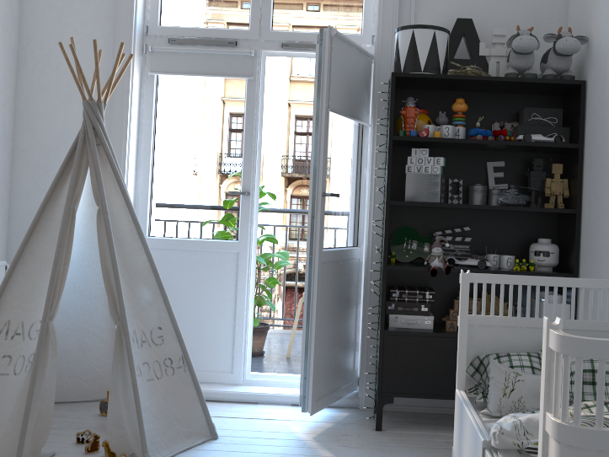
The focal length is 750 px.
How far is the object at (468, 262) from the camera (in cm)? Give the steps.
Endpoints: (447, 262), (488, 263)
Physical size ≈ 19.8 cm
Apparent size = √((488 - 447)² + (263 - 262)²) = 41 px
Depth = focal length · physical size / apparent size = 750 · 19.8 / 41 = 362.2 cm
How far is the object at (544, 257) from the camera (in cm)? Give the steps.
Endpoints: (543, 238), (543, 272)
Physical size ≈ 16.5 cm
Apparent size = 272 - 238 = 34 px
Depth = focal length · physical size / apparent size = 750 · 16.5 / 34 = 364.0 cm
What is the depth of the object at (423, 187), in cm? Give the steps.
Endpoints: (405, 187), (441, 187)
Physical size ≈ 17.3 cm
Apparent size = 441 - 405 = 36 px
Depth = focal length · physical size / apparent size = 750 · 17.3 / 36 = 360.4 cm
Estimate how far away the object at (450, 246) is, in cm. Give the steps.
Endpoints: (432, 245), (470, 245)
Physical size ≈ 19.3 cm
Apparent size = 470 - 432 = 38 px
Depth = focal length · physical size / apparent size = 750 · 19.3 / 38 = 380.9 cm
